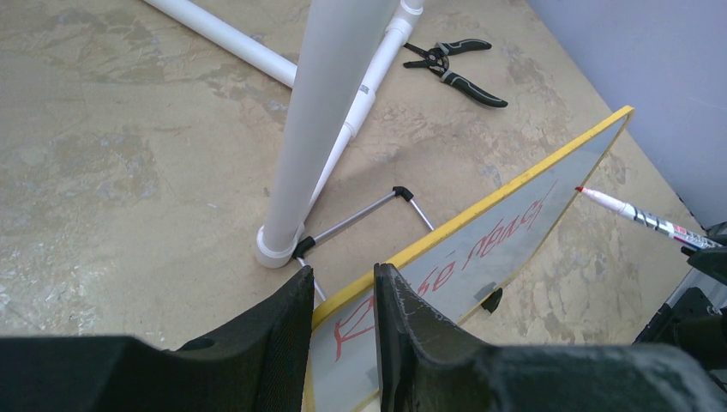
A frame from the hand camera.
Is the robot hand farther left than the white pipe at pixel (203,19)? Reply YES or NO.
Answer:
NO
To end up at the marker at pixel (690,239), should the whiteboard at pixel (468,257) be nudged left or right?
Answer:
right
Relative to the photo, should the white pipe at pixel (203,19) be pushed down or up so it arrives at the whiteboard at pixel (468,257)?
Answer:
down
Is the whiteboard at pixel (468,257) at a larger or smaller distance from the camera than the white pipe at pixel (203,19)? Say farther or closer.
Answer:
closer
